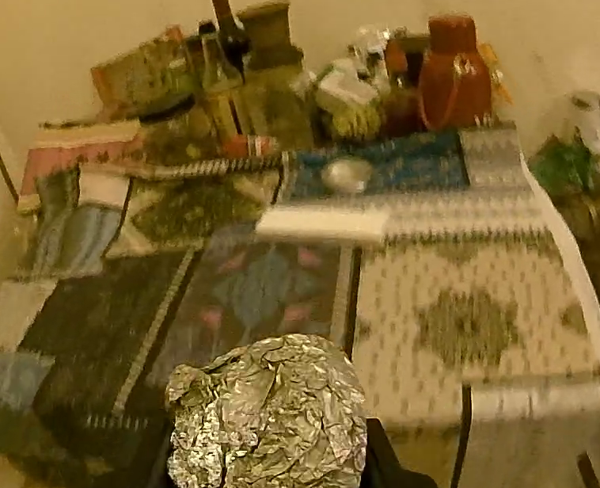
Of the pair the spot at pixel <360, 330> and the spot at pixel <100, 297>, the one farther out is the spot at pixel <100, 297>.
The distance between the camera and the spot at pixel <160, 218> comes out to 26.6 inches.
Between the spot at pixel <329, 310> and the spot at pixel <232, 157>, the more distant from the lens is the spot at pixel <232, 157>.
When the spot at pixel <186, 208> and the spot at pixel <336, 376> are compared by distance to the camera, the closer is the spot at pixel <336, 376>.
